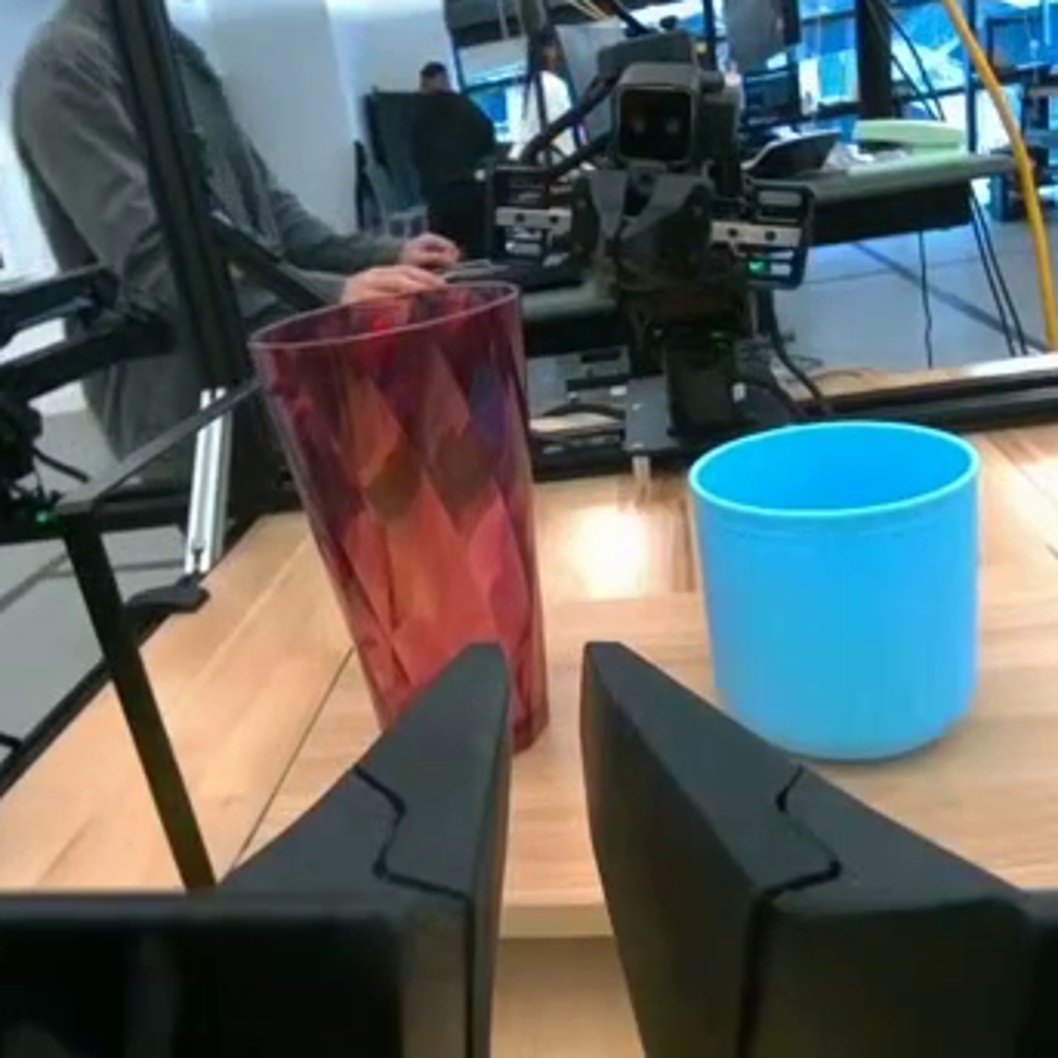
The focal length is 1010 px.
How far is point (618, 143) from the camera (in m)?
0.592
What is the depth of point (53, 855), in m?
0.428
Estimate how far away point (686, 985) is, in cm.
7.5
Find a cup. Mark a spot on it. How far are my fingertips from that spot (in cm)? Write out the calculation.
Where the fingertips would meet: at (564, 683), depth ≈ 10.9 cm
Cup: at (828, 621), depth ≈ 29.3 cm
Forward = object depth - fingertip depth = 29.3 - 10.9 = 18.4 cm
Right of the fingertips ≈ 9.5 cm
Down from the fingertips ≈ 1.4 cm
Straight-line distance = √(forward² + right² + down²) = √(18.4² + 9.5² + 1.4²) = 20.8 cm
